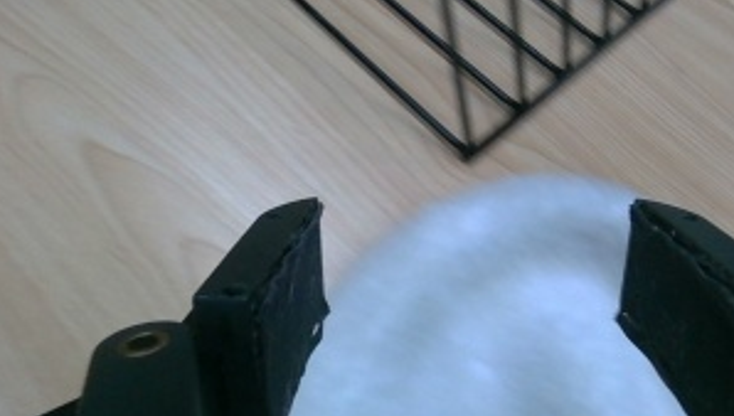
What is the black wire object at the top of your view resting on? It is resting on a light wood-grain surface.
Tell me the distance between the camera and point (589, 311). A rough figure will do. The depth is 0.19 m.
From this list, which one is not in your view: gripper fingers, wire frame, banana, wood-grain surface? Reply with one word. Banana
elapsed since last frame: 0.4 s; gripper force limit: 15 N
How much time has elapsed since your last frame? 0.4 s
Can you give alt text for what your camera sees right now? A blurry, pale rounded object between two dark gripper fingers, with a black wire frame nearby on a wooden surface.
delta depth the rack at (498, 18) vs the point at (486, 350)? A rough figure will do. The rack at (498, 18) is farther by 0.06 m.
